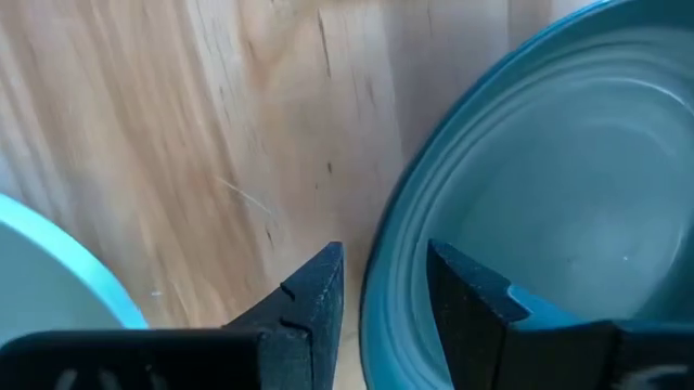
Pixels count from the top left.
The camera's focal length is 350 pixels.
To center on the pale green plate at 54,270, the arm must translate left.
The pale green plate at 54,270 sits 0.106 meters from the camera.
